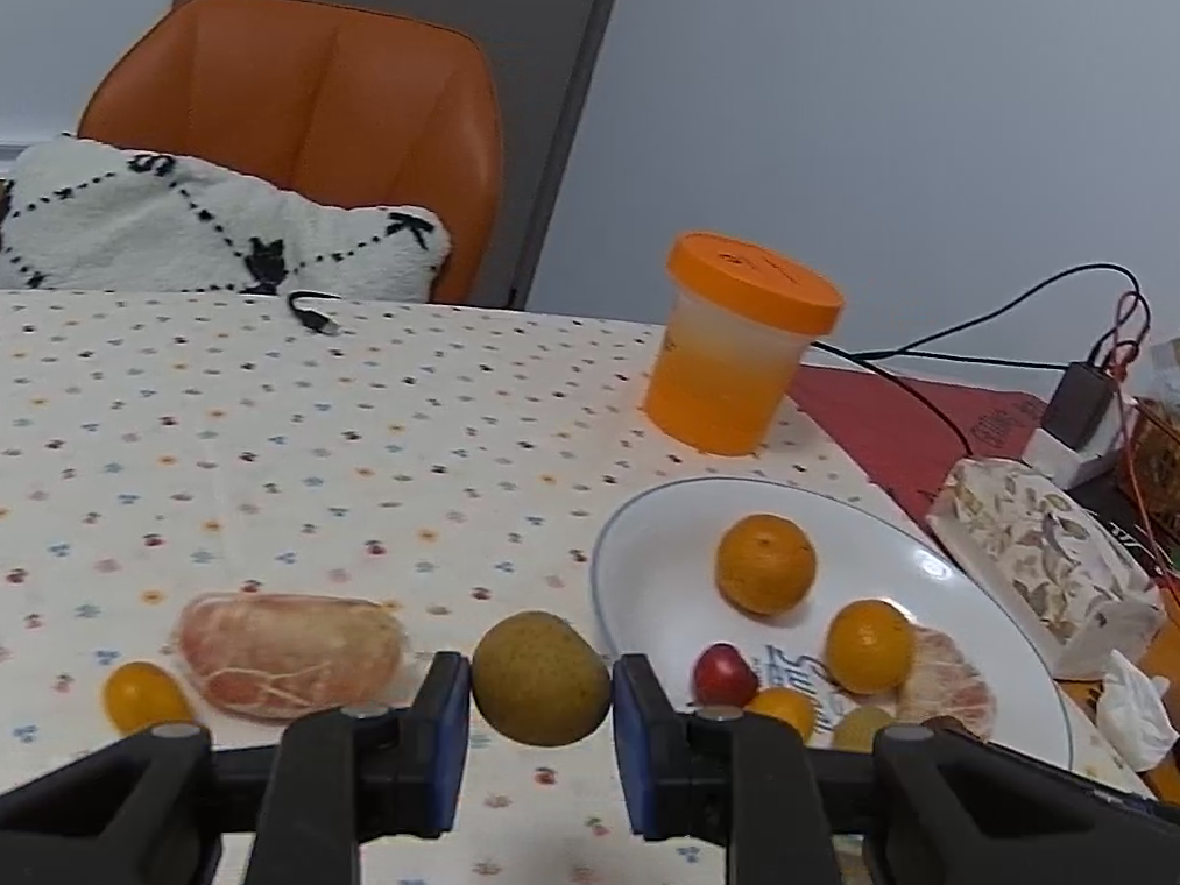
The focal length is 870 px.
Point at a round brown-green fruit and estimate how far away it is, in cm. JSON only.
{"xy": [538, 681], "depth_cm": 14.5}
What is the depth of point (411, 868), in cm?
22.3
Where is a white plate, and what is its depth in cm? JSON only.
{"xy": [661, 608], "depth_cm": 33.5}
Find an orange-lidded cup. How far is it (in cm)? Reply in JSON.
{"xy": [751, 309], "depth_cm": 43.9}
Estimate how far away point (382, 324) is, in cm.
52.0
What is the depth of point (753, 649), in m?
0.339
